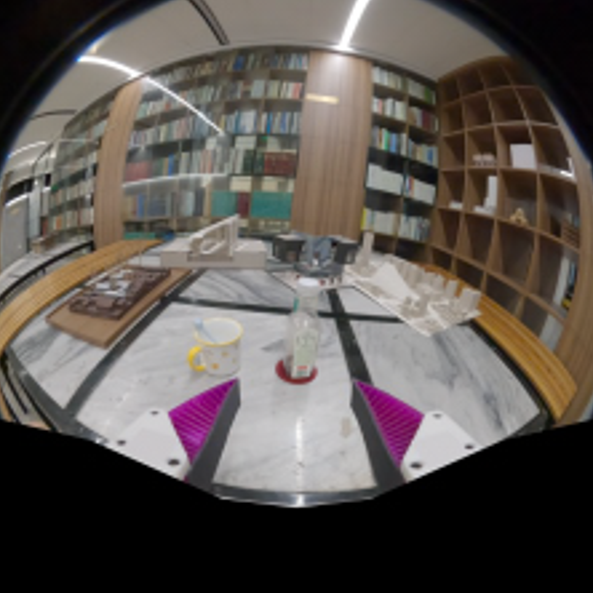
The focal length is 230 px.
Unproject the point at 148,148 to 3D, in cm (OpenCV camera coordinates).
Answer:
(-186.3, -185.8, 199.8)

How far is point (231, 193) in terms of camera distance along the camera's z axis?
2.299 meters

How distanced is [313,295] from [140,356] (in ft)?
1.410

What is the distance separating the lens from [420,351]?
1.946 feet

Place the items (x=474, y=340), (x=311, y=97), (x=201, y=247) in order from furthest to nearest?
(x=311, y=97) > (x=201, y=247) > (x=474, y=340)

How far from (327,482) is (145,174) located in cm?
323.7

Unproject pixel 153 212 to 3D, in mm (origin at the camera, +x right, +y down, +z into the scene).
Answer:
(-1761, -1035, 2343)

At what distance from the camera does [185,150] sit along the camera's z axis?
2.088 meters

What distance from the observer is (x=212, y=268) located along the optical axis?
1.077 m

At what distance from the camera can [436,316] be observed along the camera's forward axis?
80.7cm

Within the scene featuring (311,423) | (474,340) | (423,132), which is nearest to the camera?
(311,423)

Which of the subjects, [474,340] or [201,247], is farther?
[201,247]

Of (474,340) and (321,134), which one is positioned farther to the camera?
(321,134)

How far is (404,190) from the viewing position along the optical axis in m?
2.299

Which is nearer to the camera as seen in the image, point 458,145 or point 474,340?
point 474,340

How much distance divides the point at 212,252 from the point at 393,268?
874 millimetres

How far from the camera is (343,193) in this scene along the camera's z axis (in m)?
2.293

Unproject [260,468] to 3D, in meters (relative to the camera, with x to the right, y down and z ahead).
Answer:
(-0.053, 0.254, 0.271)

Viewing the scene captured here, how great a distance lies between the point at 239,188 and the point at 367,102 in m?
1.805

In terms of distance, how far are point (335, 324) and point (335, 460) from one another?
0.448m

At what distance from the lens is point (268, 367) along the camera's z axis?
1.632ft

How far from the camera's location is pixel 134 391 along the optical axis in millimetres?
352

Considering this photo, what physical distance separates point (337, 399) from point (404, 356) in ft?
0.850
